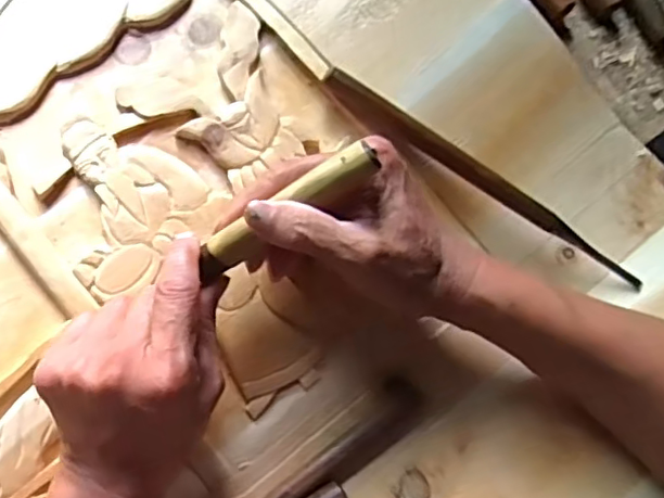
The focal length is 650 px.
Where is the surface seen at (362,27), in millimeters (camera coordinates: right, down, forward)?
(15, -142, 440)

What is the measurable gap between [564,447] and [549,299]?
0.377 ft

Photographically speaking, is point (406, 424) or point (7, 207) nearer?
point (7, 207)

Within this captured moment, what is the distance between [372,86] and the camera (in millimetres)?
429

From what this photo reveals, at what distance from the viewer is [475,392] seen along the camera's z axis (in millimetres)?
435

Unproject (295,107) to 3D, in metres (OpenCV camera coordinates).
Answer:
(-0.028, -0.091, 0.428)

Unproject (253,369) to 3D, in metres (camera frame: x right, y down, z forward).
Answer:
(-0.053, 0.077, 0.407)

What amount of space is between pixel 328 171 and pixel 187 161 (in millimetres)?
120

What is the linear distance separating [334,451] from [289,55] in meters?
0.254

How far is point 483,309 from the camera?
0.370 metres

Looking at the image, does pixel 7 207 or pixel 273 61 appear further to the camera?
pixel 273 61

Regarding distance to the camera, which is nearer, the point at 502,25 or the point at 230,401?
the point at 230,401

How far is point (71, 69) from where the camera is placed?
1.297 ft

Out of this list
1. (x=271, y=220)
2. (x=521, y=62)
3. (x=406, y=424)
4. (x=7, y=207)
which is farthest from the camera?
(x=521, y=62)

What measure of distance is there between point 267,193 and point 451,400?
0.187m

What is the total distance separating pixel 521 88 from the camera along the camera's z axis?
1.547ft

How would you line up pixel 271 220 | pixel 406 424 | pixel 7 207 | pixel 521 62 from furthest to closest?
pixel 521 62 → pixel 406 424 → pixel 7 207 → pixel 271 220

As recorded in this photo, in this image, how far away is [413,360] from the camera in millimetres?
431

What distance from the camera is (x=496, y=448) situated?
0.429 meters

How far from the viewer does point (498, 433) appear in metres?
0.432

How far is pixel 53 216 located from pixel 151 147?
0.248 ft

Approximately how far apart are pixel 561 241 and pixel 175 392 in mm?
283

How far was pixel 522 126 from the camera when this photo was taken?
1.538ft
